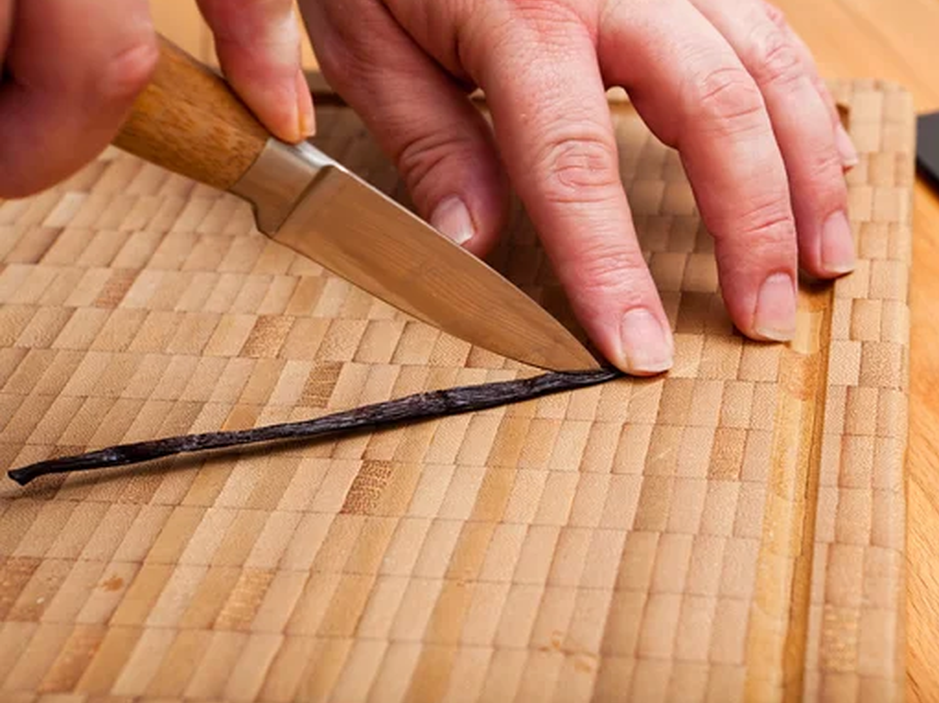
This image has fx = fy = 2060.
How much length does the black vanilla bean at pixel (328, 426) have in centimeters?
14.9cm
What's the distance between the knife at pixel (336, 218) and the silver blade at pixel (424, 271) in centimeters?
2.9cm
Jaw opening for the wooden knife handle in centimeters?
2.3cm
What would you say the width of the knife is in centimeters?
2.1cm
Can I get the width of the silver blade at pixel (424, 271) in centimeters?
2.0cm
